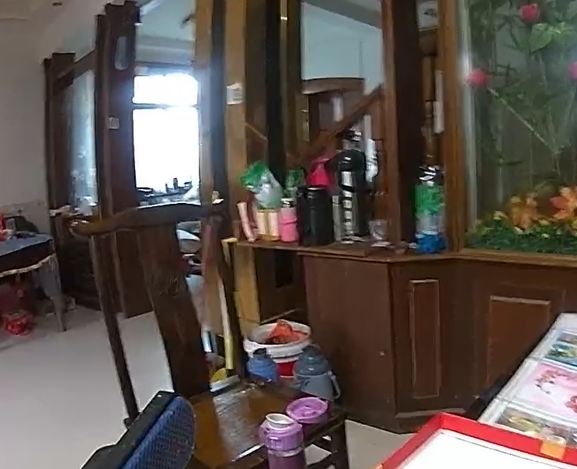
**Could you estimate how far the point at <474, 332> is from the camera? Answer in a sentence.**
The estimated depth of the point at <474, 332> from the camera is 65.3 in.

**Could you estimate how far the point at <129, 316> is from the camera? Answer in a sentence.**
The estimated depth of the point at <129, 316> from the camera is 149.2 in.

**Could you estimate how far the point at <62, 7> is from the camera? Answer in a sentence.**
The estimated depth of the point at <62, 7> from the camera is 159.5 in.

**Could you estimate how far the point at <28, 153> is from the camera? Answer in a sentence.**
The estimated depth of the point at <28, 153> from the camera is 178.8 in.

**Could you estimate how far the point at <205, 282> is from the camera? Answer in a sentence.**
The estimated depth of the point at <205, 282> from the camera is 98.4 in.

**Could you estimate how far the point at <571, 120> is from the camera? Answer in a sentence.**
The estimated depth of the point at <571, 120> from the camera is 54.4 in.

